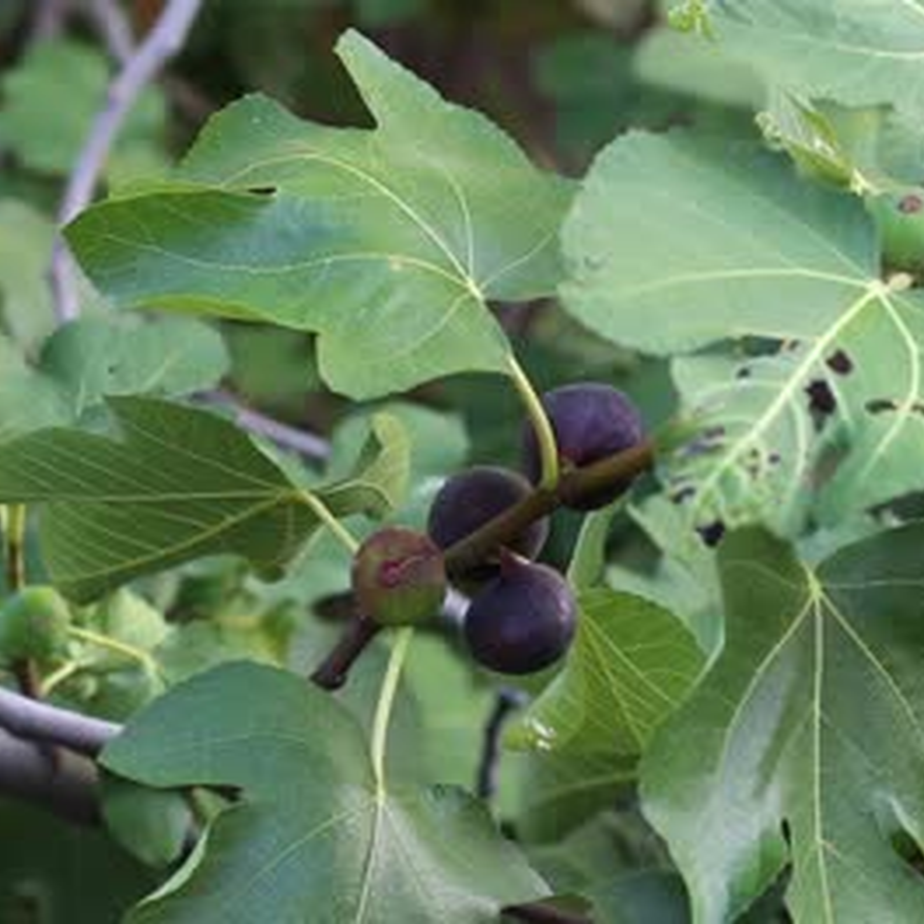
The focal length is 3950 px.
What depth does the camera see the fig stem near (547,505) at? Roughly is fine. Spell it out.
One hundred eighteen centimetres.
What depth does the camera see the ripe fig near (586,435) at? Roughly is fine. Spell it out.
One hundred seventeen centimetres.
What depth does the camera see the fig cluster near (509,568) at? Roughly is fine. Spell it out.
One hundred twenty centimetres.
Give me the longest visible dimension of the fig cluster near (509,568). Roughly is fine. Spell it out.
Nine centimetres.
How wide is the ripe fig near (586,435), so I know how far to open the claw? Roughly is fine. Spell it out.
Four centimetres.
